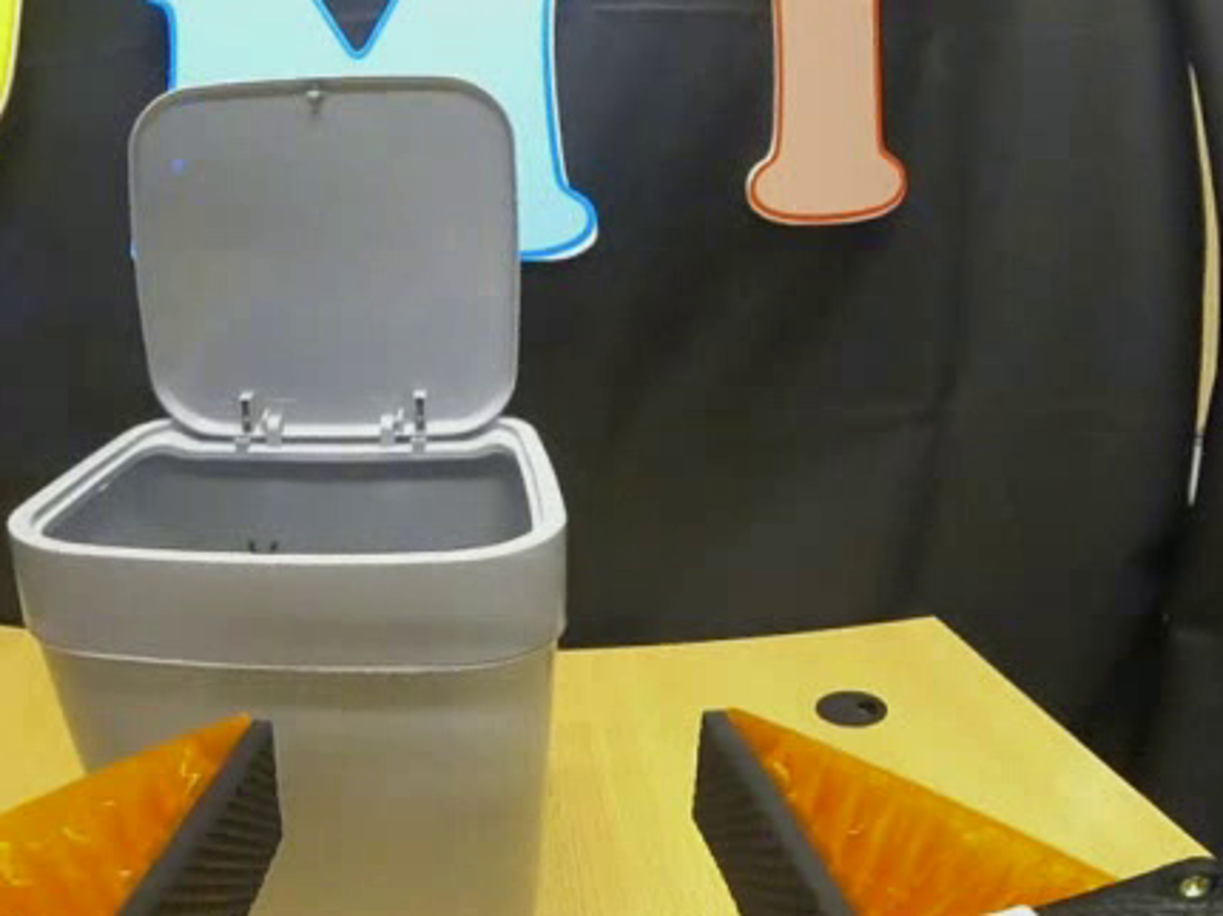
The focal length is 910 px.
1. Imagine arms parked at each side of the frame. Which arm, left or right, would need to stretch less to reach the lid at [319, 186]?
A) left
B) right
A
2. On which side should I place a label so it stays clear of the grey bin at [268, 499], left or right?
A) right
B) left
A
